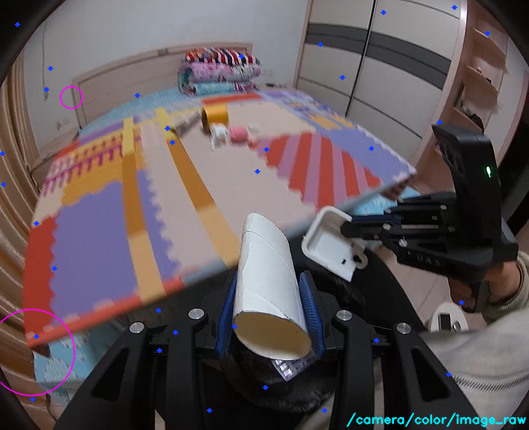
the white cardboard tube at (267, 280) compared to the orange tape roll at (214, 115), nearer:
the white cardboard tube
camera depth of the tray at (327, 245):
0.195 m
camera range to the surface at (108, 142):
0.304 m
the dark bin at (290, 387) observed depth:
0.291 m
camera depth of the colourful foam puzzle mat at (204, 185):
0.254 m
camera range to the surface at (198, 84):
1.250 m
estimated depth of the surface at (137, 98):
1.301 m
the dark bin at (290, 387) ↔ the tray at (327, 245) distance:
0.300 m
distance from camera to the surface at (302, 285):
0.109 m
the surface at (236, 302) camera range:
0.088 m
